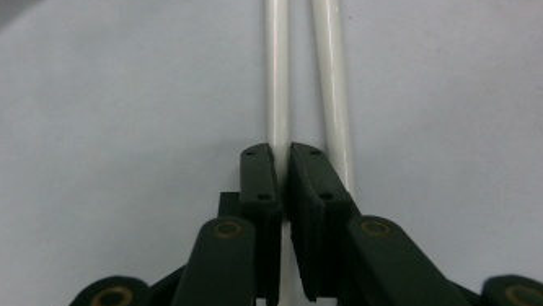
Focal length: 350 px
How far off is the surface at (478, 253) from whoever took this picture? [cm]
11.6 centimetres.
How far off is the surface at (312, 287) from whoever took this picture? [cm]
7.6 centimetres.
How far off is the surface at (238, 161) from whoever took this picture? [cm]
10.9 centimetres.
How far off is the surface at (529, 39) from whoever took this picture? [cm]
11.2 centimetres.
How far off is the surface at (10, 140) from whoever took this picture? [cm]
10.3 centimetres.
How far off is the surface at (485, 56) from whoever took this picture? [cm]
11.2 centimetres.
